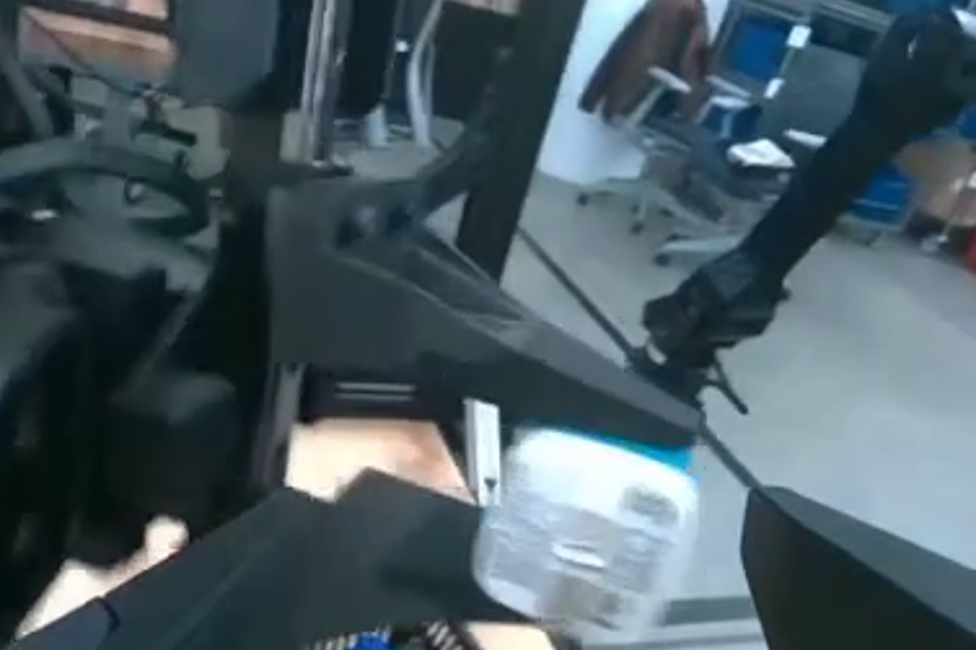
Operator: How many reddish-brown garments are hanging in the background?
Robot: There is one reddish-brown garment.
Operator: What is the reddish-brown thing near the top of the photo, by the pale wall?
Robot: It looks like a jacket or similar piece of clothing draped over an office chair.
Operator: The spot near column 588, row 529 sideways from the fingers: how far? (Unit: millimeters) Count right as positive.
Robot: 12
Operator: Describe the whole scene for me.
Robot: This is a tilted, somewhat blurry view of an indoor workspace with a grey floor, seen past dark gripper parts. A whitish, see-through packet with a bit of blue at its top edge is near the gripper, and a black robot arm or similar equipment reaches in from the upper right. Office furniture stands in the background, and dark machinery fills the left side.
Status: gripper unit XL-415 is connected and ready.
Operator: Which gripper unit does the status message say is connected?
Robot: The connected gripper unit is XL-415.
